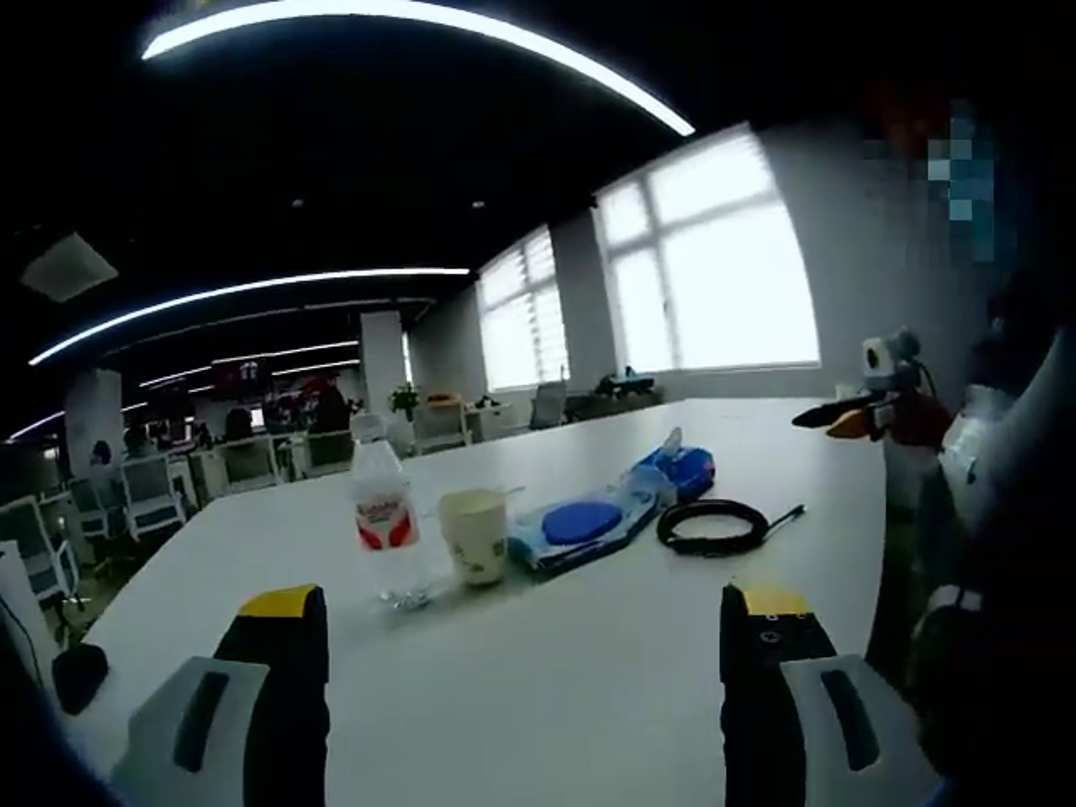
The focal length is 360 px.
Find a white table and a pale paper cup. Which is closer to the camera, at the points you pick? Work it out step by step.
White table: at (639, 671), depth ≈ 18.4 cm
Pale paper cup: at (473, 537), depth ≈ 30.6 cm
Compare the depths: 18.4 < 30.6
Closer to the camera: white table
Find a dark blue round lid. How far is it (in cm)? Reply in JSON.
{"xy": [582, 523], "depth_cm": 40.3}
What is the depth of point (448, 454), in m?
1.095
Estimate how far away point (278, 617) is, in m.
0.066
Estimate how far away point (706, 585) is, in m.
0.262
